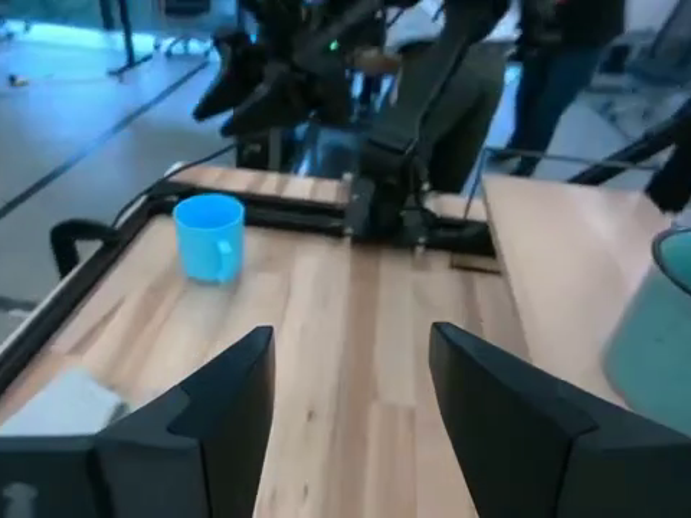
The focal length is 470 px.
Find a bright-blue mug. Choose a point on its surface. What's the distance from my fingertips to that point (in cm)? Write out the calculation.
Where the fingertips would meet: at (350, 345), depth ≈ 11.0 cm
Bright-blue mug: at (209, 238), depth ≈ 55.4 cm
Ahead = object depth − fingertip depth = 55.4 − 11.0 = 44.4 cm
Right of the fingertips ≈ -12.6 cm
Down from the fingertips ≈ -5.0 cm
Total distance = √(ahead² + right² + down²) = √(44.4² + (-12.6)² + (-5.0)²) = 46.4 cm
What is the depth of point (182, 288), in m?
0.600
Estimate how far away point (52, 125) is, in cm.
323.4
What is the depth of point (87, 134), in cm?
313.4
